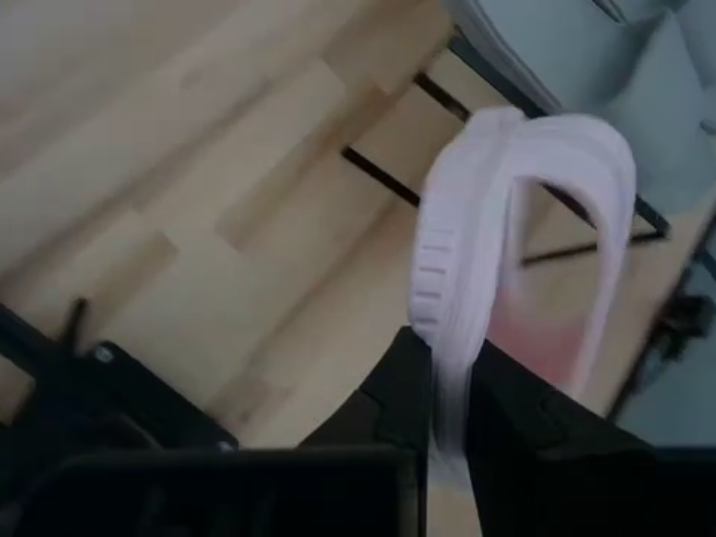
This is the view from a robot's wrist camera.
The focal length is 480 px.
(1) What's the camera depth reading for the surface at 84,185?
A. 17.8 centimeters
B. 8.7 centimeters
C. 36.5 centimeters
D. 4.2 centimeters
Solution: C
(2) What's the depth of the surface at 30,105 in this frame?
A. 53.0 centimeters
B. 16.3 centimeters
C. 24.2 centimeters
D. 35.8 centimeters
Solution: D
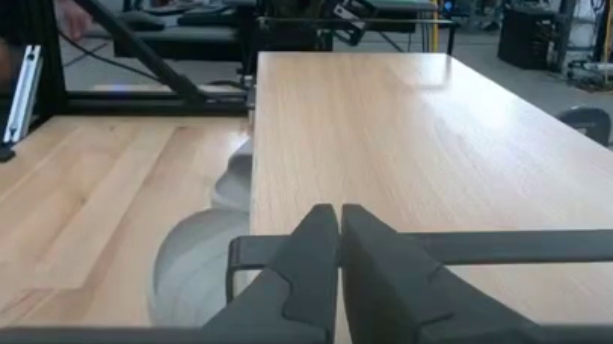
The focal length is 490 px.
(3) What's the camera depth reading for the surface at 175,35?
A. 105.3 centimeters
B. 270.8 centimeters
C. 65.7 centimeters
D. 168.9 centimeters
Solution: A
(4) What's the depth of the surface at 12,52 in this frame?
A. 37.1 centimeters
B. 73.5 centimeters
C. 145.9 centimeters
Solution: B
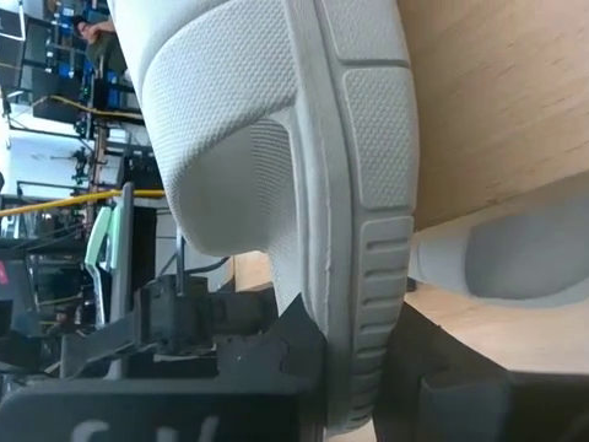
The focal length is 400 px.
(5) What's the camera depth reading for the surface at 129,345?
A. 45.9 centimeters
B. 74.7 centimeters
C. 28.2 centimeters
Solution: A
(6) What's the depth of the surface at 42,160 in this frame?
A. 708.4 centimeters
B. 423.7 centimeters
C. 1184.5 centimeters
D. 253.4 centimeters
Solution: B
